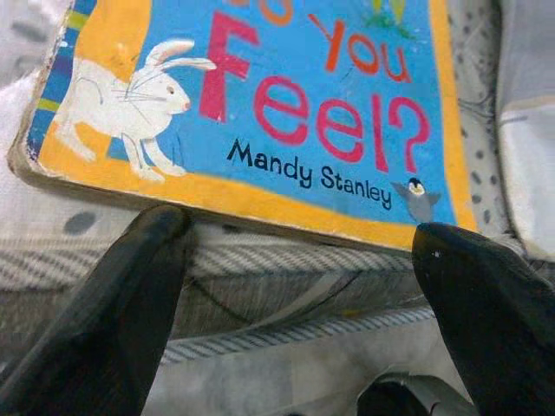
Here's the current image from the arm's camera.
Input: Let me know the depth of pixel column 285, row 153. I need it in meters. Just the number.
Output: 0.116
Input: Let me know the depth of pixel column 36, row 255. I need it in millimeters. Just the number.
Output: 86
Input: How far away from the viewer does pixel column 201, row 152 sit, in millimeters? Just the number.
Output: 103
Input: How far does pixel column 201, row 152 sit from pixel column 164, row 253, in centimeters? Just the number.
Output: 3.6
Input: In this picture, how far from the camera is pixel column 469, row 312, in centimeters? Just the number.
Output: 7.6
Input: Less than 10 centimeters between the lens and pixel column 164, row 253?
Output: yes
